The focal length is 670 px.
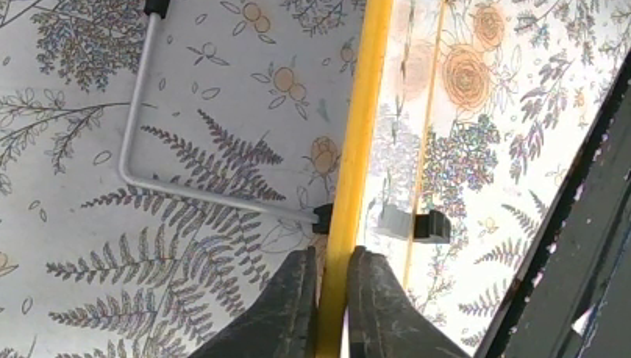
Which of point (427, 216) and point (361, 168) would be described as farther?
point (427, 216)

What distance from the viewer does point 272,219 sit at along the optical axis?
0.336m

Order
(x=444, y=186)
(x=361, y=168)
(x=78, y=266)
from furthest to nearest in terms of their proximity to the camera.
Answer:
(x=444, y=186) → (x=78, y=266) → (x=361, y=168)

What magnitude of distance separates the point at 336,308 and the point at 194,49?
0.702 feet

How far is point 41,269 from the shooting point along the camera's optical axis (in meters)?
0.279

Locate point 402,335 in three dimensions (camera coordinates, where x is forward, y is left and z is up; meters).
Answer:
(0.096, -0.013, -0.023)

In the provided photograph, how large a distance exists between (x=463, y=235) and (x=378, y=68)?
0.274 m

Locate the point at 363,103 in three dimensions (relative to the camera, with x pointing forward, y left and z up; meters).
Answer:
(0.146, -0.010, 0.016)

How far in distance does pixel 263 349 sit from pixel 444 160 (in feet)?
1.053

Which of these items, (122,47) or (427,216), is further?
(427,216)

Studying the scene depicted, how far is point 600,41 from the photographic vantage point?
487 millimetres

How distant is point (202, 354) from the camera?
0.299ft

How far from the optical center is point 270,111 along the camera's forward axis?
340 mm

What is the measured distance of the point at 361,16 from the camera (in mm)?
373

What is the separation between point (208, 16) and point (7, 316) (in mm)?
160

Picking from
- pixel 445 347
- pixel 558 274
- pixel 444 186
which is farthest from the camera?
pixel 558 274

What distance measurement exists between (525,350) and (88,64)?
12.21 inches

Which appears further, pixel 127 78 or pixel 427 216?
pixel 427 216

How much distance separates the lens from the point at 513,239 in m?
0.424

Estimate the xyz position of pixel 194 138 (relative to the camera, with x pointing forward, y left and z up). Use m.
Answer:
(0.318, 0.056, 0.019)

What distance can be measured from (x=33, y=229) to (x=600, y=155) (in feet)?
1.244

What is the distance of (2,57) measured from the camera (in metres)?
0.277

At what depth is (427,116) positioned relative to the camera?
15.33 inches
